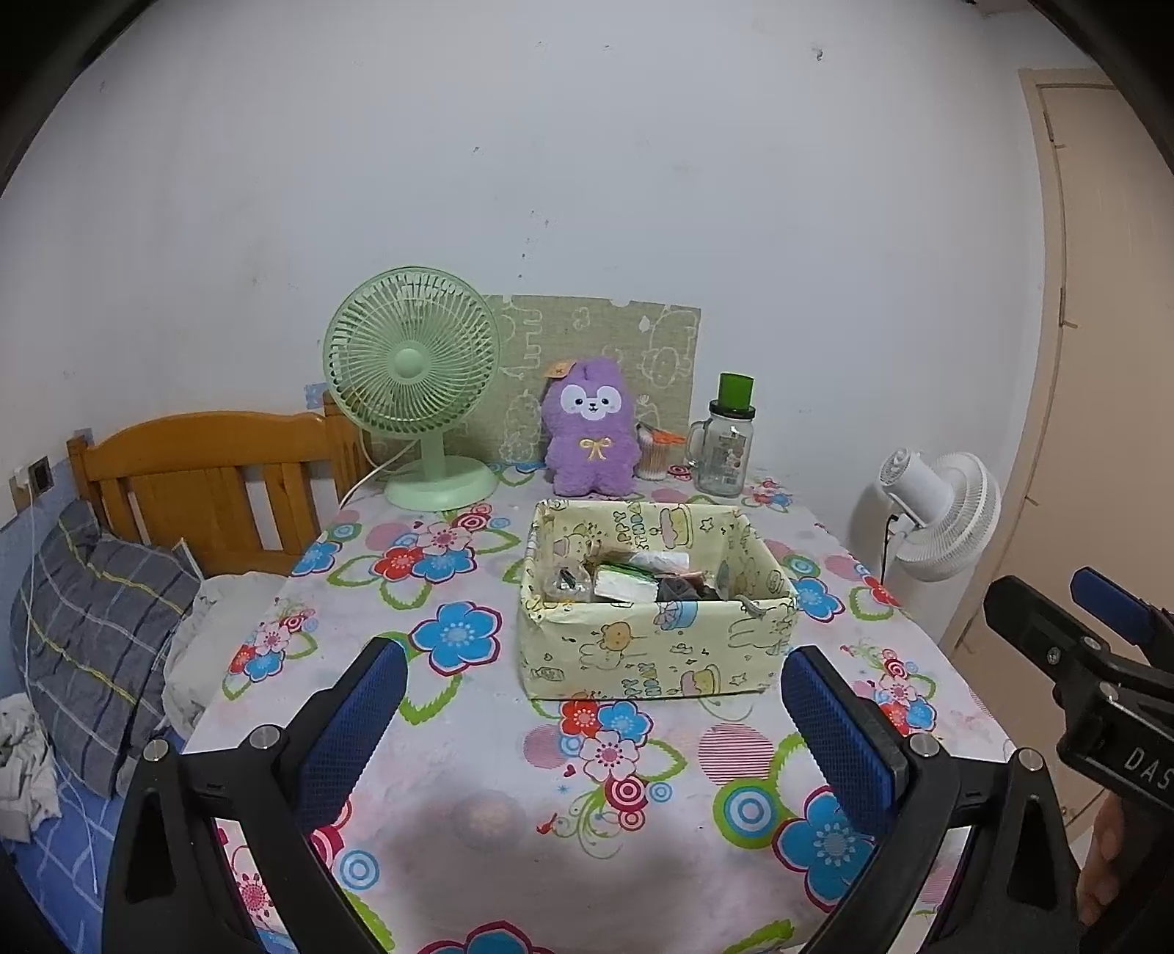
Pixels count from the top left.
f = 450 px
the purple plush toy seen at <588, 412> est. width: 12.7 centimeters.
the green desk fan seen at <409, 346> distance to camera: 45.4 centimeters.
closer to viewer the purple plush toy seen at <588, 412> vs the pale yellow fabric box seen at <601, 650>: The pale yellow fabric box.
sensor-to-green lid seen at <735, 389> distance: 62.3 centimeters.
